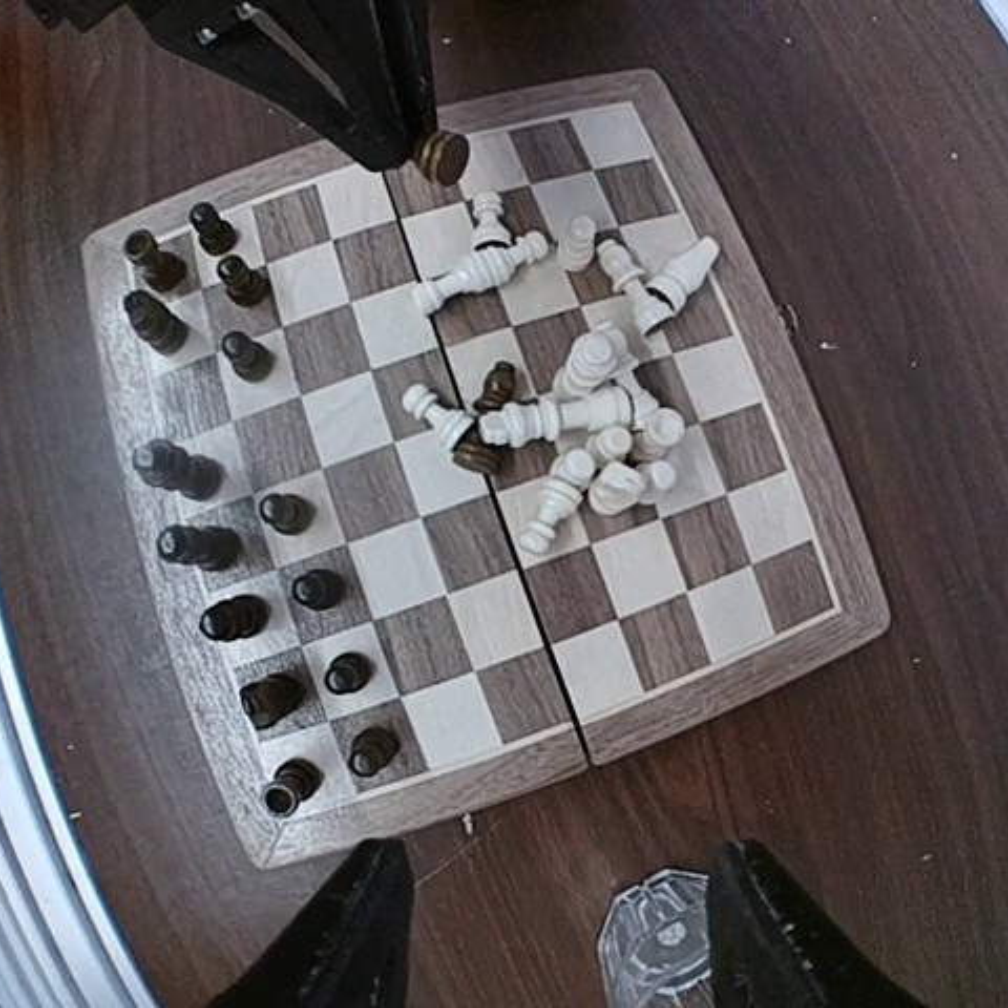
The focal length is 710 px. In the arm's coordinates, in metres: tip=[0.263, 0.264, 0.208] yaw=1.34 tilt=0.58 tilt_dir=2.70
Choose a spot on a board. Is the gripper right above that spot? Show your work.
Board: pixel (526, 670)
Where the gripper would land: (496, 715)
Offset right in the picture ≈ 0.012 m
Offset up in the picture ≈ 0.016 m
Picture right, in the arm's axes = (cos(yaw), sin(yaw)) = (cos(1.34), sin(1.34)) = (0.229, 0.973)
Picture up, in the arm's axes = (-sin(yaw), cos(yaw)) = (-0.973, 0.229)
Move = offset right · picture right + offset up · picture up = 0.012 · (0.229, 0.973) + 0.016 · (-0.973, 0.229) = (-0.013, 0.015) m
Target = tip + move = (0.263, 0.264) + (-0.013, 0.015) = (0.250, 0.279) m
Length of the move = √((-0.013)² + 0.015²) = 0.01985 m
Lined up (within 0.02 m)? 0.01985 < 0.02, so yes
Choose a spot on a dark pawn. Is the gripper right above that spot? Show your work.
Dark pawn: pixel (162, 330)
Where the gripper would land: (496, 715)
Offset right in the picture ≈ -0.131 m
Offset up in the picture ≈ 0.144 m
Picture right, in the arm's axes = (cos(yaw), sin(yaw)) = (cos(1.34), sin(1.34)) = (0.229, 0.973)
Picture up, in the arm's axes = (-sin(yaw), cos(yaw)) = (-0.973, 0.229)
Move = offset right · picture right + offset up · picture up = -0.131 · (0.229, 0.973) + 0.144 · (-0.973, 0.229) = (-0.170, -0.094) m
Target = tip + move = (0.263, 0.264) + (-0.170, -0.094) = (0.093, 0.170) m
Length of the move = √((-0.170)² + (-0.094)²) = 0.194 m
Lined up (within 0.02 m)? 0.194 ≥ 0.02, so no
